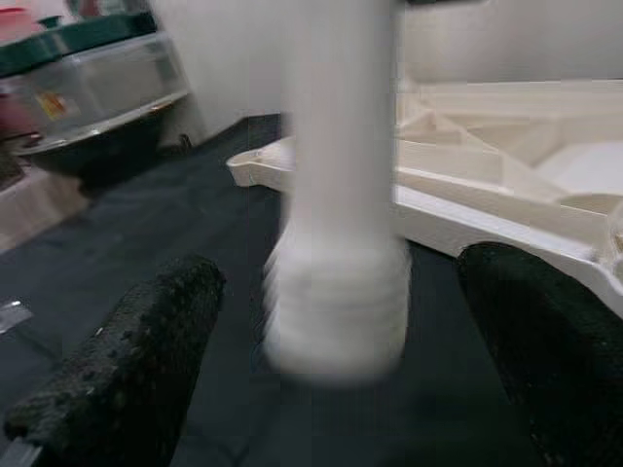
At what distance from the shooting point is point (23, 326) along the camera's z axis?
0.375 metres

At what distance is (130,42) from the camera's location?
34.04 inches

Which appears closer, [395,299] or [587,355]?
[587,355]

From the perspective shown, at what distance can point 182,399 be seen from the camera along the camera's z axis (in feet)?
0.241

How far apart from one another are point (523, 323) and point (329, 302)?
0.142ft

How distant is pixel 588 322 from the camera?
0.205 ft

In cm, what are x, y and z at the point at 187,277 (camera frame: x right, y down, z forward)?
(-2.7, 1.0, 8.4)

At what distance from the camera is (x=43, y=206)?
983mm

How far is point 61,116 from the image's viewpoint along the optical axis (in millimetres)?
849

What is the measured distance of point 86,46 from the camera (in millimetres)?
800

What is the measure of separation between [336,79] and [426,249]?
25.7 centimetres

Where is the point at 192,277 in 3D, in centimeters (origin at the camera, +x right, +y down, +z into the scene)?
(-2.7, 1.0, 8.5)

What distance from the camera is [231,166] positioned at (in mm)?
566

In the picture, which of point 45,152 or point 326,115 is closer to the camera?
point 326,115

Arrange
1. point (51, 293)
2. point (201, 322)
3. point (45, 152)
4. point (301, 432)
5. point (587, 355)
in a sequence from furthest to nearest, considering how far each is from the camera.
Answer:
point (45, 152) > point (51, 293) > point (301, 432) > point (201, 322) > point (587, 355)

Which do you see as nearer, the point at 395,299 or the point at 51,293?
the point at 395,299

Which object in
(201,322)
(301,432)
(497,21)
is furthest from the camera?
(497,21)

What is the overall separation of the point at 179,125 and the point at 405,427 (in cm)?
94.3

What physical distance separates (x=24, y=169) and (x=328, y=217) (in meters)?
1.208

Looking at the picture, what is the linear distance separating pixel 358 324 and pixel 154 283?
0.162ft

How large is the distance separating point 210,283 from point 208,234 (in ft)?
1.210

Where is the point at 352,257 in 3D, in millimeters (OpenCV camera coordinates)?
(9, 7, 99)

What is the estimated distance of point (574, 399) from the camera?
0.062 m
